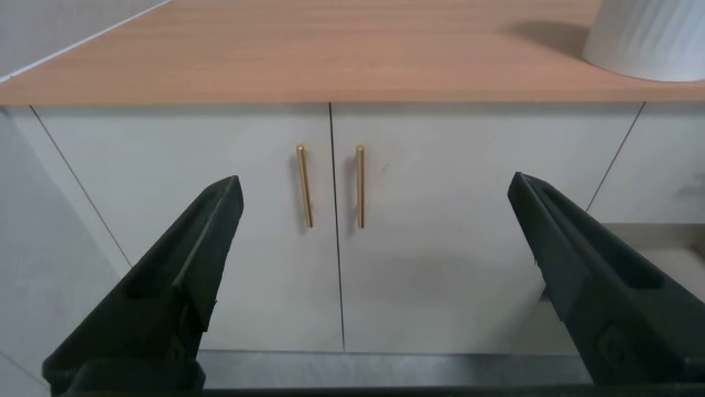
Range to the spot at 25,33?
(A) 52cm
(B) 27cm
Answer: A
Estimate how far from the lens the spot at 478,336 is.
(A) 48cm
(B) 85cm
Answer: B
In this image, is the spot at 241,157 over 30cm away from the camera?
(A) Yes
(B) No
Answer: A
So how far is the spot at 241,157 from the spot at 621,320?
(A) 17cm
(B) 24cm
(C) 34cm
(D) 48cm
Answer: D
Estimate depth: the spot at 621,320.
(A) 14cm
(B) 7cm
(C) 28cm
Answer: B
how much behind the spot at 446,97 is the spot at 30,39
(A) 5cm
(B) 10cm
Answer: B
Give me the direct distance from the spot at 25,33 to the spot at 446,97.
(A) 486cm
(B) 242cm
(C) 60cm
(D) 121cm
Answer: C
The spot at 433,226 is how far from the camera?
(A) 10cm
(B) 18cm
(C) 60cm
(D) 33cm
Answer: C
